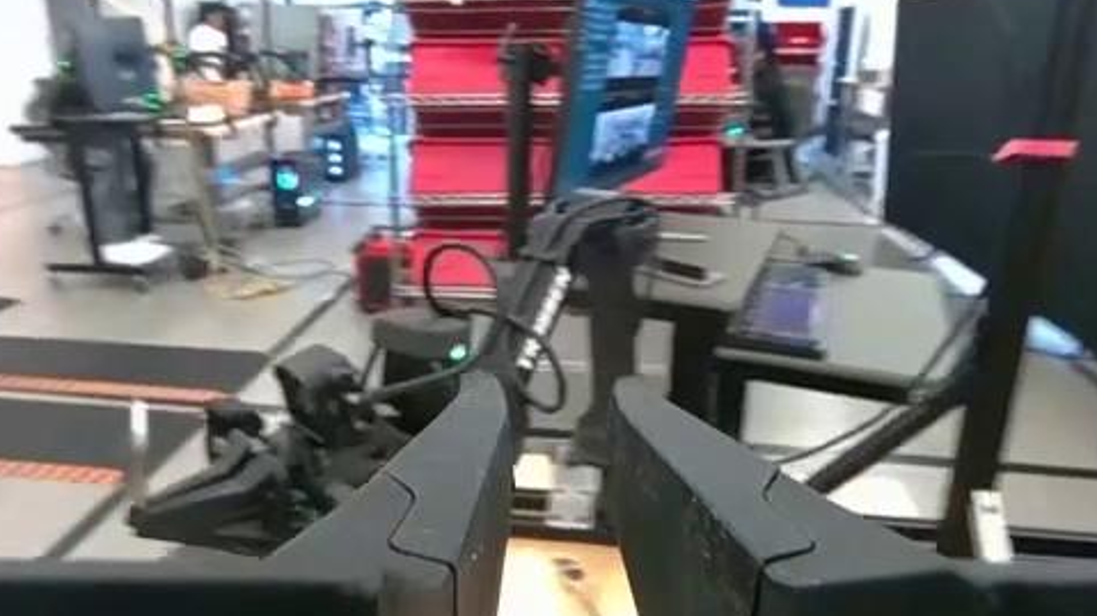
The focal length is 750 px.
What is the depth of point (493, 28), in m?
2.443
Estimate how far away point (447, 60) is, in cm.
251.1
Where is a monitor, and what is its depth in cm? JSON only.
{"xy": [113, 51], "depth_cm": 375.4}
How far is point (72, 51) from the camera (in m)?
3.596
